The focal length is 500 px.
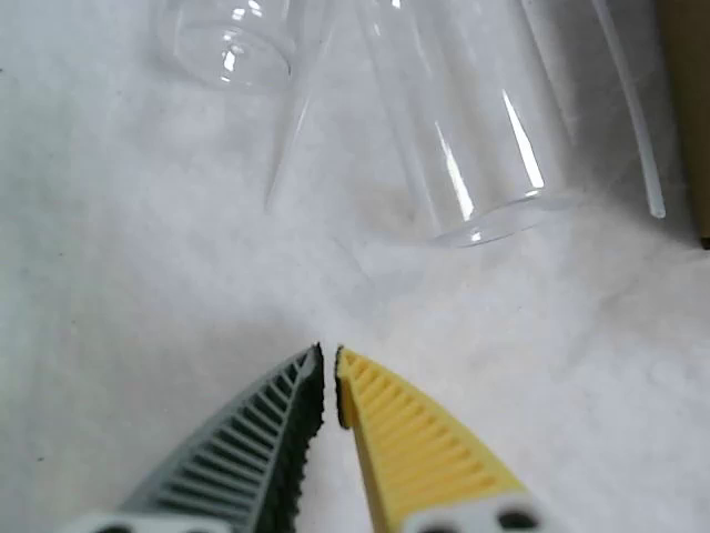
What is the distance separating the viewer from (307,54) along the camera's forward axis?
20.2 cm

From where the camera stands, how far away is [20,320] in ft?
0.62

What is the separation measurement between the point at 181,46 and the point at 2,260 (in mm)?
109

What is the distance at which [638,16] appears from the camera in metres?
0.19

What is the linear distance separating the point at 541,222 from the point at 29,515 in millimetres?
208

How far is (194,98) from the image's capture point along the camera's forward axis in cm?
20.1

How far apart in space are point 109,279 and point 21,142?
68mm

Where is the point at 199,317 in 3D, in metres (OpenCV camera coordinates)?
(-0.058, 0.018, 0.184)

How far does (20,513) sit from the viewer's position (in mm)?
174

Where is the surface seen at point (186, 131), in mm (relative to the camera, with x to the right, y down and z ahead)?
(-67, -55, 199)

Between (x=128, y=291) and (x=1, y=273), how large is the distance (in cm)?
5.2

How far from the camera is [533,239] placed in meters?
0.18

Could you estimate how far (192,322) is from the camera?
184mm

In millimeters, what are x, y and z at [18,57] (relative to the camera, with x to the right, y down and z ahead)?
(-137, -86, 203)

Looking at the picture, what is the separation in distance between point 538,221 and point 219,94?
0.436 feet

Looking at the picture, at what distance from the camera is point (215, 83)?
0.20 meters

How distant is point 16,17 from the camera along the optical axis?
0.672 feet
